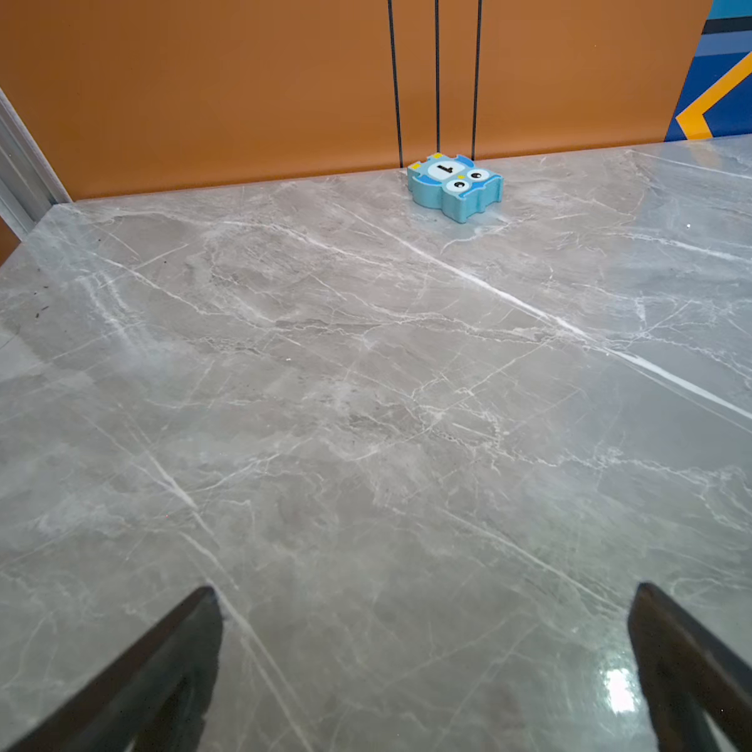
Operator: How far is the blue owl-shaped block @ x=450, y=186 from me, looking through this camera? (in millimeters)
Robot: About 320 millimeters from the camera.
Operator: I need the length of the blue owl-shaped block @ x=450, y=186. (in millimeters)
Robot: Roughly 75 millimeters.
